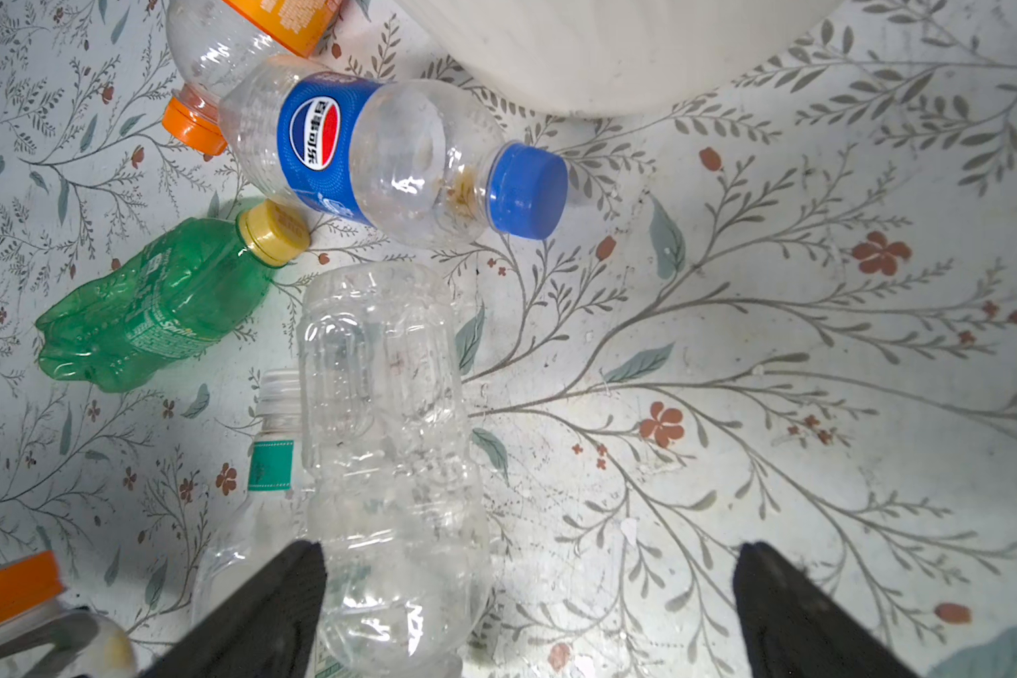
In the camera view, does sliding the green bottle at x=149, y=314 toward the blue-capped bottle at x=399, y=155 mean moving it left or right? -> right
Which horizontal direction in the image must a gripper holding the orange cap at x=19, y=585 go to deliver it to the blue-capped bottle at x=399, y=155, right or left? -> right
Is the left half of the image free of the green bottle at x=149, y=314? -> no
